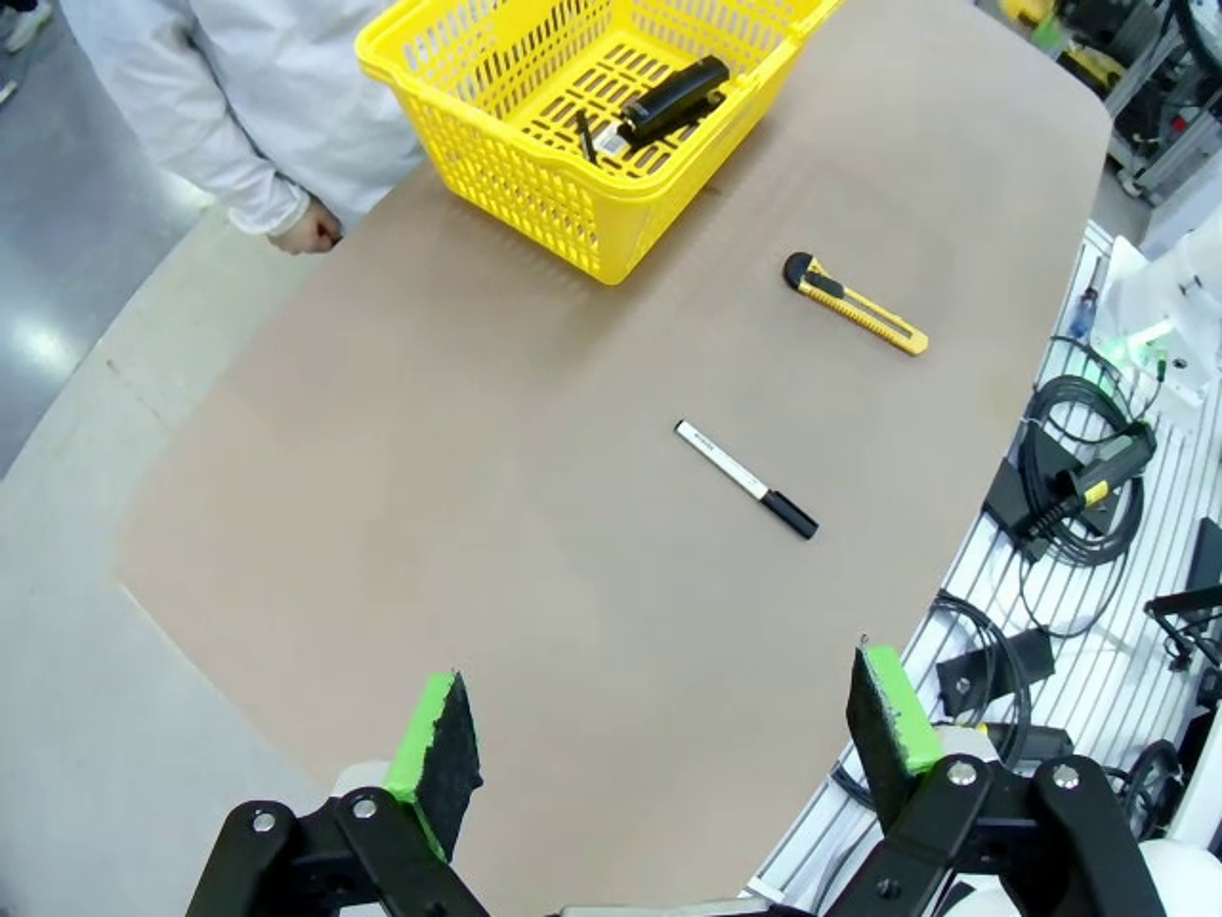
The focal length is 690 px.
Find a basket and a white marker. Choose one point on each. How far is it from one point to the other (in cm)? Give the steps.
Basket: at (493, 77), depth ≈ 54.2 cm
White marker: at (707, 447), depth ≈ 53.3 cm
Difference in the image plane ≈ 37.5 cm
Depth difference = 54.2 - 53.3 = 0.9 cm
Distance = sqrt(difference in the image plane^2 + depth difference^2) = sqrt(37.5^2 + 0.9^2) = 37.5 cm
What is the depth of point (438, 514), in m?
0.517
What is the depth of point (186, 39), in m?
0.487
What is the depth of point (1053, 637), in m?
0.655
